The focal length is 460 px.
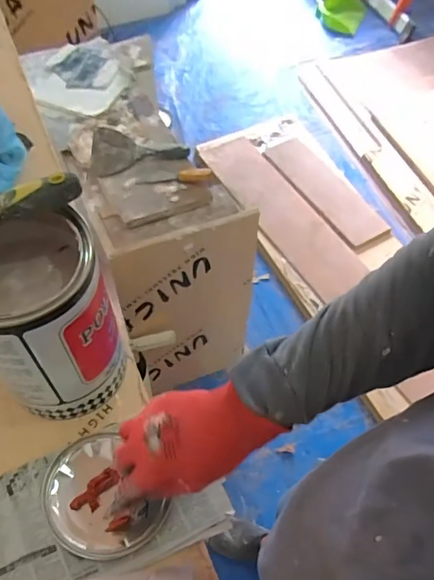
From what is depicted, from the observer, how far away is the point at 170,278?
47.57 inches

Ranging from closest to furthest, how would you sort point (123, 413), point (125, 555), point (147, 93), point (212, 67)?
point (125, 555) → point (123, 413) → point (147, 93) → point (212, 67)

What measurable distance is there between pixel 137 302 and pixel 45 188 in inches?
29.28

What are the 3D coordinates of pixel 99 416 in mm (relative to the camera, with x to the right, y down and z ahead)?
(-155, 170, 568)

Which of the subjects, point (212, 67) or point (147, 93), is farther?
point (212, 67)

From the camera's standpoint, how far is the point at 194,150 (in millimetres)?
2450

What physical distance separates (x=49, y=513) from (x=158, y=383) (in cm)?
103.7

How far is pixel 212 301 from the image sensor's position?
1.354 m

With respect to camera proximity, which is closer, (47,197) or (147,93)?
(47,197)

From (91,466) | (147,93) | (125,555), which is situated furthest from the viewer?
(147,93)

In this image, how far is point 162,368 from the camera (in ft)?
4.872

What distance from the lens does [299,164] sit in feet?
7.518

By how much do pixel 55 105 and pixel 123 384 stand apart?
3.286 feet

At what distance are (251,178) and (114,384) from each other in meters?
1.754

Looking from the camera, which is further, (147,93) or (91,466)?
(147,93)

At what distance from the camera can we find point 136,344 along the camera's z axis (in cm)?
126.9

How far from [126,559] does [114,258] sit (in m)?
0.735

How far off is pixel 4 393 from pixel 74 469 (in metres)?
0.155

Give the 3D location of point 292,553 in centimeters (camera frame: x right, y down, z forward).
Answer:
(5.7, 19.6, 29.9)

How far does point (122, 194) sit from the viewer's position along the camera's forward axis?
118.2cm

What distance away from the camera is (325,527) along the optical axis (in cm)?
27.6

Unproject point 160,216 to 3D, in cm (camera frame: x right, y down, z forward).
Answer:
(-13.3, -13.2, 114.0)

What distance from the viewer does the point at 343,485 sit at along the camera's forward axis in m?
0.292
